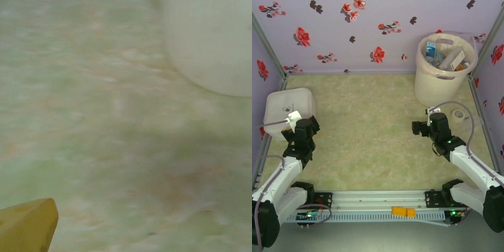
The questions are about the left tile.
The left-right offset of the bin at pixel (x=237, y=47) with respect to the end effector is 83mm right.
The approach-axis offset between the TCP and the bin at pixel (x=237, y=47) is 155mm.
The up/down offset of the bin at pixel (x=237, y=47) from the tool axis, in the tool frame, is 58mm up.
